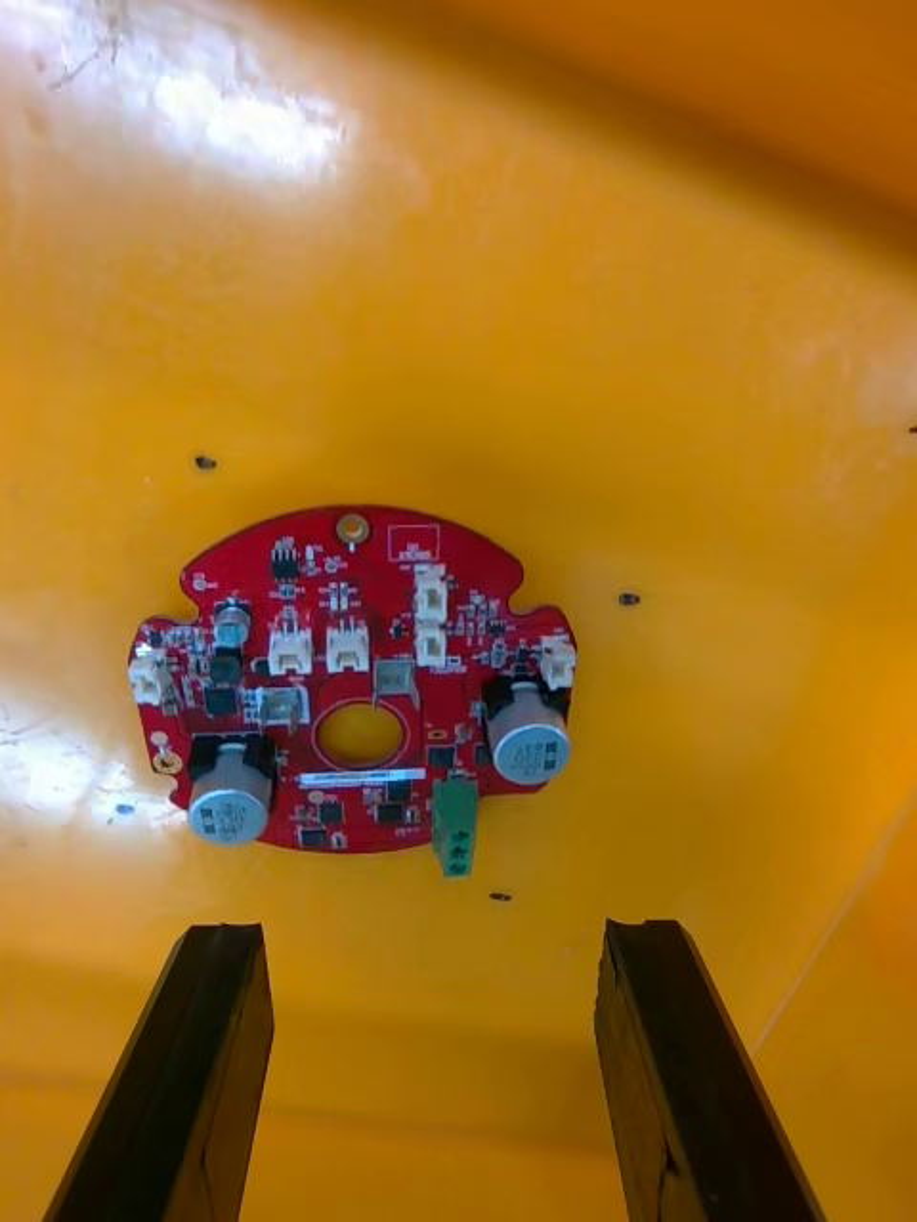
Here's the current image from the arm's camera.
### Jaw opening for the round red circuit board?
3.5 inches.

